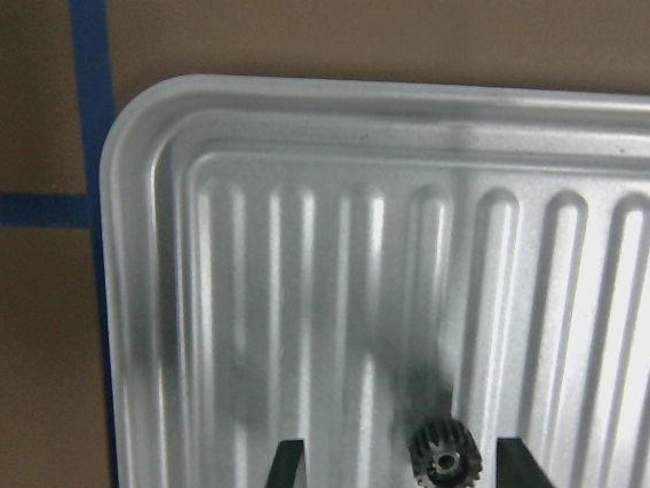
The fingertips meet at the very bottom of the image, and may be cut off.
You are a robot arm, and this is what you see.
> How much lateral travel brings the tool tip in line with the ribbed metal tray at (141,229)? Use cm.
Left: 7.5 centimetres.
